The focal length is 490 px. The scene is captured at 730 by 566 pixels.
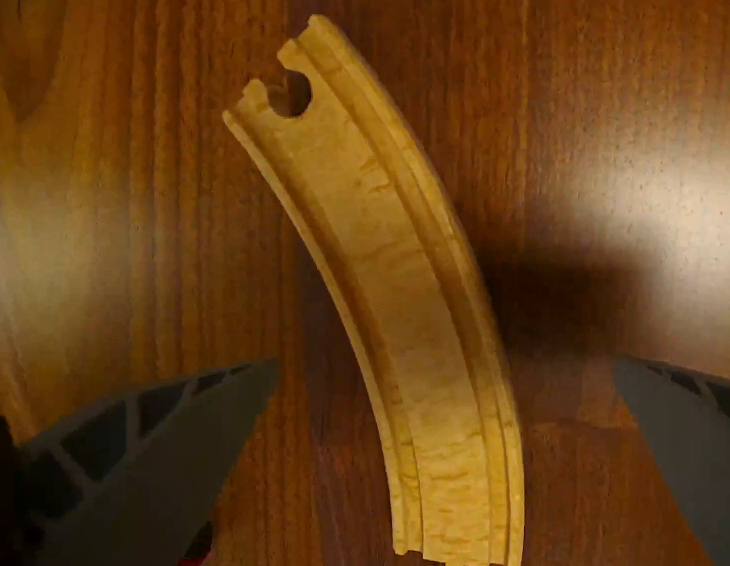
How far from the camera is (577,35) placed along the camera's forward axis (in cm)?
11.0

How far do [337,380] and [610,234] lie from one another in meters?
0.093

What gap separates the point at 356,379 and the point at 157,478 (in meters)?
0.081

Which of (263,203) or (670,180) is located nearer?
(670,180)

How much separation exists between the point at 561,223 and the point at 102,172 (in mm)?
148

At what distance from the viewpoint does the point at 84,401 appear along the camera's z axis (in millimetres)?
194

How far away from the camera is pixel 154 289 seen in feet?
0.555

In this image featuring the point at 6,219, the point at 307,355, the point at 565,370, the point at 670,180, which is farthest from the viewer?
the point at 6,219

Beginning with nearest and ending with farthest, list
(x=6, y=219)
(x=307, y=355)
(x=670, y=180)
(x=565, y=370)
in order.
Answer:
1. (x=670, y=180)
2. (x=565, y=370)
3. (x=307, y=355)
4. (x=6, y=219)

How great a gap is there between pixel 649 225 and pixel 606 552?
107 millimetres

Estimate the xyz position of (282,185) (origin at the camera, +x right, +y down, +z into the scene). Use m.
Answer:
(-0.023, -0.026, 0.132)

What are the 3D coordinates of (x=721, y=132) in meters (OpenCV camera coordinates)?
(0.090, -0.038, 0.105)

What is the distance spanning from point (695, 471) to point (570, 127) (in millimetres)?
85

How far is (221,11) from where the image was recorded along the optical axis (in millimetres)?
137

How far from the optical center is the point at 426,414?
0.451 feet

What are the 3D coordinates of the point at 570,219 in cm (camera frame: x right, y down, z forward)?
(5.4, -1.6, 12.3)

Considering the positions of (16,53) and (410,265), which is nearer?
(410,265)

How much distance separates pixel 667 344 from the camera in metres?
0.124

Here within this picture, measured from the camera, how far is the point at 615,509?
0.141m

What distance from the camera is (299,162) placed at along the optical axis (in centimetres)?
12.9

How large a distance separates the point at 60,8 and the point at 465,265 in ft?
0.530

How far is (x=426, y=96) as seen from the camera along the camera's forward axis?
127 mm
